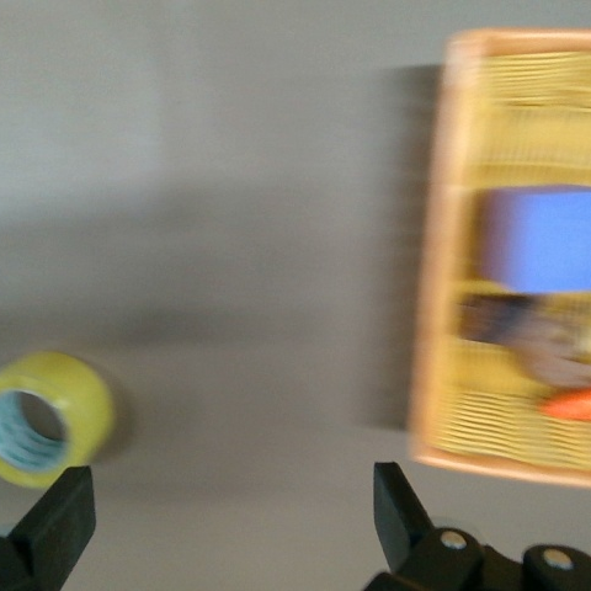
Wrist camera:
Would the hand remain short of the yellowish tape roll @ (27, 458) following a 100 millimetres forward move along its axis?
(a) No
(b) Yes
b
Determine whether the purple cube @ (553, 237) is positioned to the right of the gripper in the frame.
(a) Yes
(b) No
a
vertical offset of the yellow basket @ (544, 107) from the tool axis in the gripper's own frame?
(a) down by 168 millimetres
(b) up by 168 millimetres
b
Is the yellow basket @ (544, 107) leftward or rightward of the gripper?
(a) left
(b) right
b
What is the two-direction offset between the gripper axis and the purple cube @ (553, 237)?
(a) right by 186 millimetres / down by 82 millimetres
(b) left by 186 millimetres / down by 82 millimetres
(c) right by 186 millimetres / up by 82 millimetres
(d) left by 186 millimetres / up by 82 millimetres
c
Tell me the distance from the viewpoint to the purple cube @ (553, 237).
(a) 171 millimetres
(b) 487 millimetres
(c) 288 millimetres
c
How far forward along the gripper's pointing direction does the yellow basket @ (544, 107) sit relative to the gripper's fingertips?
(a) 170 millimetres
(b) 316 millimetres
a
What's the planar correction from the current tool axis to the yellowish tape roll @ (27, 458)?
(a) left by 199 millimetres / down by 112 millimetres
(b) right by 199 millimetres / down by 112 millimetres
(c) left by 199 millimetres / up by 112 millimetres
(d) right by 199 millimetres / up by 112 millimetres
a
